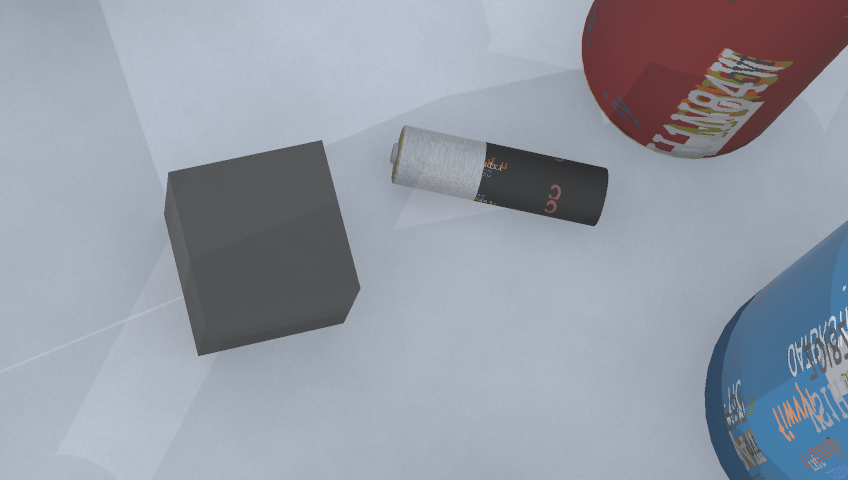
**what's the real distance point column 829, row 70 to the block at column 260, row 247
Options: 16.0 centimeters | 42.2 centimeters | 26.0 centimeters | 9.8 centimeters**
16.0 centimeters

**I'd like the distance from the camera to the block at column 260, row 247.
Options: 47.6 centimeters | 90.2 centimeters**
47.6 centimeters

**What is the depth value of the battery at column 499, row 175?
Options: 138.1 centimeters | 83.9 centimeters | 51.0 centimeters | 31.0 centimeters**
51.0 centimeters

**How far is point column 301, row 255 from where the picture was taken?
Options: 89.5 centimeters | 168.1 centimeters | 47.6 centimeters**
47.6 centimeters

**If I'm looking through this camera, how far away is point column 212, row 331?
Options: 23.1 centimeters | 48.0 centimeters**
48.0 centimeters

